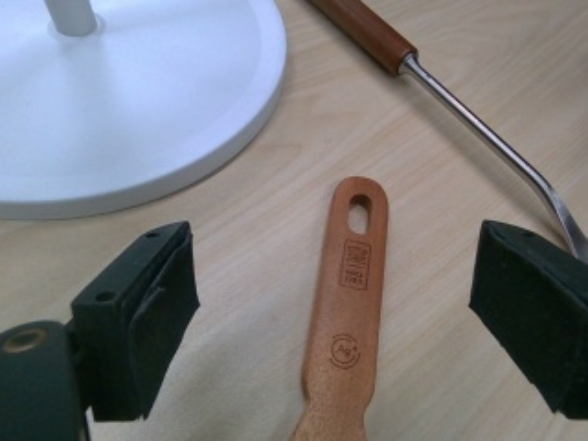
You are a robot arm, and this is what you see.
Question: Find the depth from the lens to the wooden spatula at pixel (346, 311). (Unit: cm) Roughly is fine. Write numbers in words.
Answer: Fifteen centimetres.

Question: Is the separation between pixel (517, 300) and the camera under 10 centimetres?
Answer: Yep.

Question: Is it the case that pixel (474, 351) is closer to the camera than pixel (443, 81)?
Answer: Yep.

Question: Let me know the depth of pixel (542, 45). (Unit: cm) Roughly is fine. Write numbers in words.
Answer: Twenty-seven centimetres.

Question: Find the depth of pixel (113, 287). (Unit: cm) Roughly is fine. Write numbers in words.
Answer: Seven centimetres.

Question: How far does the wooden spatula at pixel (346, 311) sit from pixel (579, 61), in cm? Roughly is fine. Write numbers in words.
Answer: Twenty-five centimetres.

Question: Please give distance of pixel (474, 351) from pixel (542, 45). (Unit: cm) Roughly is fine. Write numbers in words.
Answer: Twenty-three centimetres.

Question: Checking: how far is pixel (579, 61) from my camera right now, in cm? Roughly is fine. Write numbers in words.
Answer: Twenty-seven centimetres.

